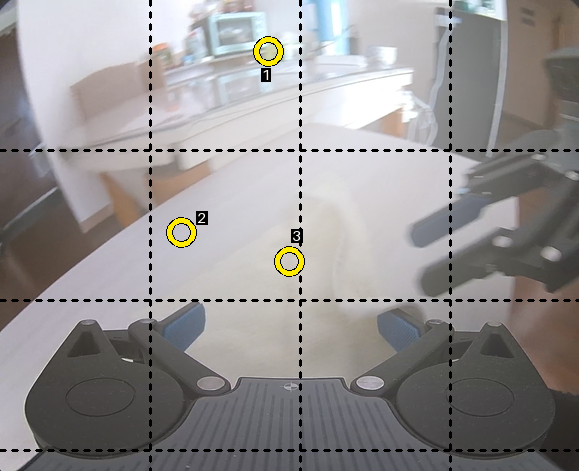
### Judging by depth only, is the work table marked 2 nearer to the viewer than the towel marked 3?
No.

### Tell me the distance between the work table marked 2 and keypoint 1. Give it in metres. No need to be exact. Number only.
0.97

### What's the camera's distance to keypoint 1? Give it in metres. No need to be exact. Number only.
0.90

